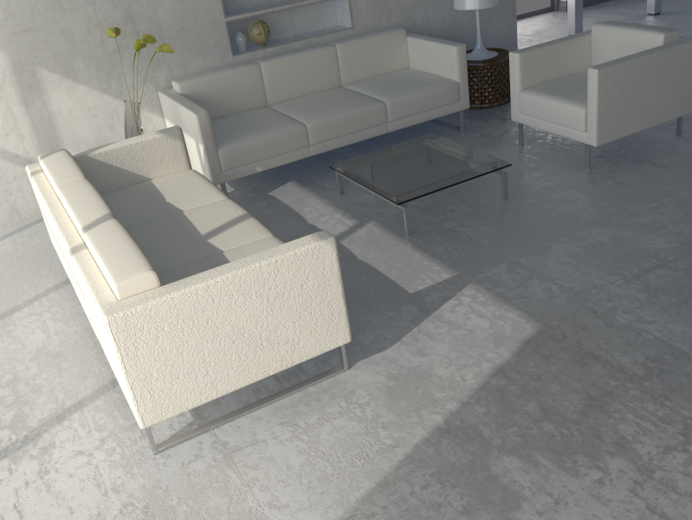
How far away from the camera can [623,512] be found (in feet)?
6.92

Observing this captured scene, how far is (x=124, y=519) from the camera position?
238 cm

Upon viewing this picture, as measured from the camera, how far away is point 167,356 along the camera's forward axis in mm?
2461

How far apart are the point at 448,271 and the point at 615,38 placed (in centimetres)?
212

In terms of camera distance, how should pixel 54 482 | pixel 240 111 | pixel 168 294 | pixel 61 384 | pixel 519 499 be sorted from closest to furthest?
pixel 519 499 < pixel 168 294 < pixel 54 482 < pixel 61 384 < pixel 240 111

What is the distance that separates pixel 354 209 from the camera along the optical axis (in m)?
4.27

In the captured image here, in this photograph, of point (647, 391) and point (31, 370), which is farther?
point (31, 370)

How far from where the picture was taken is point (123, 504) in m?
2.44

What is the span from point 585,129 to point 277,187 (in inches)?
73.9

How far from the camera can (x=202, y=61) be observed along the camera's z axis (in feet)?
16.5

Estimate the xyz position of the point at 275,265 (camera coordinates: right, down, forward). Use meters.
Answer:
(-0.24, 0.02, 2.53)

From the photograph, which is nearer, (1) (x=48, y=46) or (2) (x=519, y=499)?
(2) (x=519, y=499)

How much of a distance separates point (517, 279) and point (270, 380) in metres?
1.19

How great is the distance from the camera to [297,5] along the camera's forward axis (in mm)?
5188

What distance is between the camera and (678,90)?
14.2 ft

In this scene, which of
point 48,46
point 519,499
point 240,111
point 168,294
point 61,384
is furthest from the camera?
point 240,111

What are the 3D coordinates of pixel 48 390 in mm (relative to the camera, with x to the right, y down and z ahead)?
(-1200, 524, 3088)

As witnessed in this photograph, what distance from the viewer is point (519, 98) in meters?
4.63

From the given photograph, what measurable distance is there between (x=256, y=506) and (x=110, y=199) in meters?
2.06

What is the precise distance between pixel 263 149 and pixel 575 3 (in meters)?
4.09

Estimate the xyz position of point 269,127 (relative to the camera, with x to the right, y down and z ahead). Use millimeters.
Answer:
(-461, -806, 4598)

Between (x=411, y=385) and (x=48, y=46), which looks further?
(x=48, y=46)

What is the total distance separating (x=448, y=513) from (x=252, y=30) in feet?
12.8
